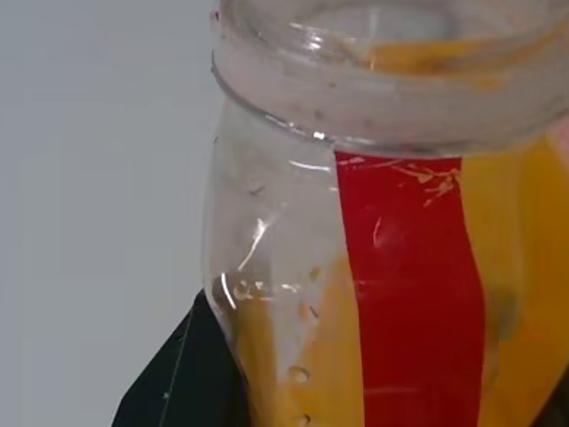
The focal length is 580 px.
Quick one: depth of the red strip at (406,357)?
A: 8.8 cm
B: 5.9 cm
B
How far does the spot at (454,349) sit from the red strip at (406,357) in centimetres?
0.5 cm
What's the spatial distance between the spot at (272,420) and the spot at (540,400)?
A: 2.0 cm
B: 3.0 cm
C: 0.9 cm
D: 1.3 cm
B
